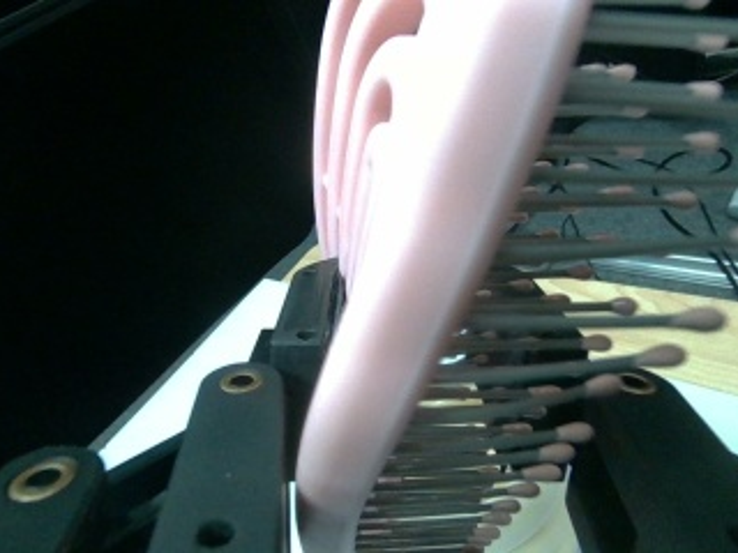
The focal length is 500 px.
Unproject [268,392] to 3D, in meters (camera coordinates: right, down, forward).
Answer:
(-0.014, 0.017, 0.071)

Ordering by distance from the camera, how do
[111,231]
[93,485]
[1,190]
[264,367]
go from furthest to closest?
[111,231], [1,190], [264,367], [93,485]

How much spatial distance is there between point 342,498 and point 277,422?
1.3 centimetres

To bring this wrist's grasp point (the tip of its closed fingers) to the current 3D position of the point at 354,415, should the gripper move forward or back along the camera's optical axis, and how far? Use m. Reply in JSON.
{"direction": "back", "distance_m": 0.057}

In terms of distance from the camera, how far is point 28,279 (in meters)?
0.862

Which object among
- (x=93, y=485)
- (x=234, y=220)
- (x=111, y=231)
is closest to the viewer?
(x=93, y=485)

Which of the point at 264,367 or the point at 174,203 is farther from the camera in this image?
the point at 174,203

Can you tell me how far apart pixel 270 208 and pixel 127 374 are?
1.781 feet

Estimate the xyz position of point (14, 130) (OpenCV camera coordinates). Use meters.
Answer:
(-0.594, -0.246, 0.817)

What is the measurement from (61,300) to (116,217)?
18.9cm

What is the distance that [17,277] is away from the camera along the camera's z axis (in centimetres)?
84.7

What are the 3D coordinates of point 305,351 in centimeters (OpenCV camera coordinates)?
(-1.0, 1.2, 7.8)

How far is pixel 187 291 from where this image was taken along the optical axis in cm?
113.4

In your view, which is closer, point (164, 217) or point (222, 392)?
point (222, 392)

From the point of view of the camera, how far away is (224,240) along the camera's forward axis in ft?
3.961

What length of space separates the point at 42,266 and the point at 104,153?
24.1 centimetres

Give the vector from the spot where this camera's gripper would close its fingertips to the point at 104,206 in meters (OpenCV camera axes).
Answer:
(-0.520, -0.145, 0.844)

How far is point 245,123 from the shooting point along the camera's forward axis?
3.964 feet

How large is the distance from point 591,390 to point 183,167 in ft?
3.729

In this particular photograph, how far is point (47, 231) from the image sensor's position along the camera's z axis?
876mm

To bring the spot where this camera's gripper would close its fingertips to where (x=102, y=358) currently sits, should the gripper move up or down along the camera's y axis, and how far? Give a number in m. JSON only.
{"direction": "down", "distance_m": 0.155}

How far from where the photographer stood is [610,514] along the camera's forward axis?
0.212 ft

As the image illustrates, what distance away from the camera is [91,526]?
0.173 feet

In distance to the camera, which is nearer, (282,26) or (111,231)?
(111,231)

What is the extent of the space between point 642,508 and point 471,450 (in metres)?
0.024

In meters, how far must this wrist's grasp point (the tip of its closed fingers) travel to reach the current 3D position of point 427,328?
0.063

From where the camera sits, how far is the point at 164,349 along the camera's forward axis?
1.098 meters
